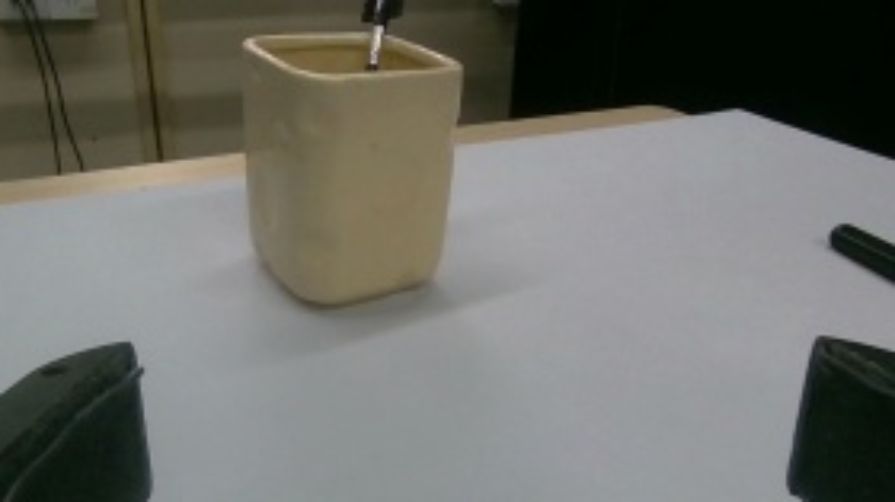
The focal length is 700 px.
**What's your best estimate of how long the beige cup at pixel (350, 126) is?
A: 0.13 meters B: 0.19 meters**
A

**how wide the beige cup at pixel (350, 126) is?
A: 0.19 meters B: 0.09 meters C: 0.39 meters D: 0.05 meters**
B

